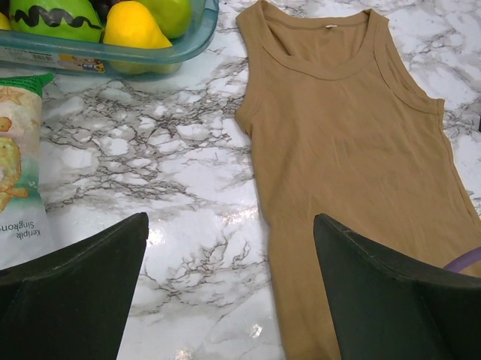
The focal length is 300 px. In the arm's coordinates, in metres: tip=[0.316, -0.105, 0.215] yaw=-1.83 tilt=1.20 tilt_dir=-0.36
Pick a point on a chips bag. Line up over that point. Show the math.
Chips bag: pixel (25, 238)
Where the gripper would land: (191, 252)
Offset right in the image ≈ -0.140 m
Offset up in the image ≈ 0.002 m
Image right, in the arm's axes = (cos(yaw), sin(yaw)) = (cos(-1.83), sin(-1.83)) = (-0.256, -0.967)
Image up, in the arm's axes = (-sin(yaw), cos(yaw)) = (0.967, -0.256)
Move = offset right × image right + offset up × image up = -0.140 × (-0.256, -0.967) + 0.002 × (0.967, -0.256) = (0.038, 0.135) m
New position = tip + move = (0.316, -0.105) + (0.038, 0.135) = (0.354, 0.030) m
Length of the move = √(0.038² + 0.135²) = 0.140 m
Lined up already (within 0.02 m)? 0.140 ≥ 0.02, so no
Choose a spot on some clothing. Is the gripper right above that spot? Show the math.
Clothing: pixel (351, 146)
Where the gripper would land: (191, 252)
Offset right in the image ≈ 0.218 m
Offset up in the image ≈ 0.151 m
Image right, in the arm's axes = (cos(yaw), sin(yaw)) = (cos(-1.83), sin(-1.83)) = (-0.256, -0.967)
Image up, in the arm's axes = (-sin(yaw), cos(yaw)) = (0.967, -0.256)
Move = offset right × image right + offset up × image up = 0.218 × (-0.256, -0.967) + 0.151 × (0.967, -0.256) = (0.090, -0.249) m
New position = tip + move = (0.316, -0.105) + (0.090, -0.249) = (0.406, -0.354) m
Length of the move = √(0.090² + (-0.249)²) = 0.265 m
Lined up (within 0.02 m)? 0.265 ≥ 0.02, so no
